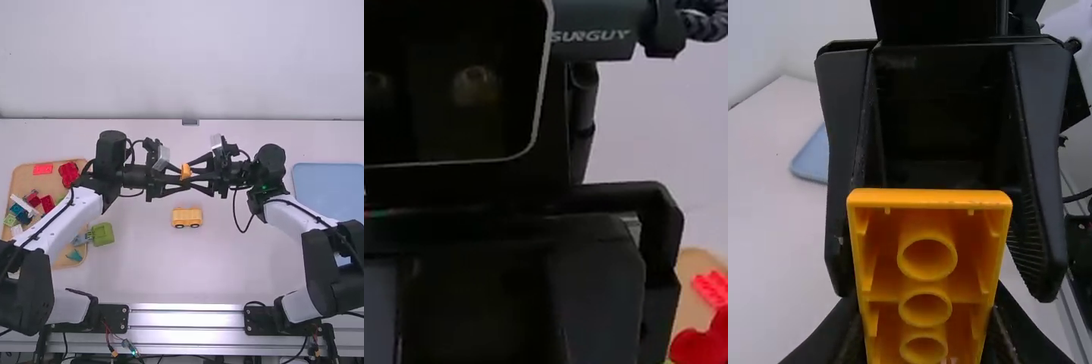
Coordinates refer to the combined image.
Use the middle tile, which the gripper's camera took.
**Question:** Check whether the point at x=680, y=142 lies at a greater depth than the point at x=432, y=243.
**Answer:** yep

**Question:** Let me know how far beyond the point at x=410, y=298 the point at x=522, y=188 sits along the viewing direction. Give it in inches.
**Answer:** ~0.9 inches

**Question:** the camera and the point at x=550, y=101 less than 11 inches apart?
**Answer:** yep

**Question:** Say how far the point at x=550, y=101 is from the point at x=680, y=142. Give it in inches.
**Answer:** ~28.6 inches

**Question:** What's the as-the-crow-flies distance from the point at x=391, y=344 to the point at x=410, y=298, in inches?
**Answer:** ~0.7 inches

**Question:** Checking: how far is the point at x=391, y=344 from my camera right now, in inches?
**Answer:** ~4.4 inches

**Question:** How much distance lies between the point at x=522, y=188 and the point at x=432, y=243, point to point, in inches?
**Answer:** ~1.2 inches

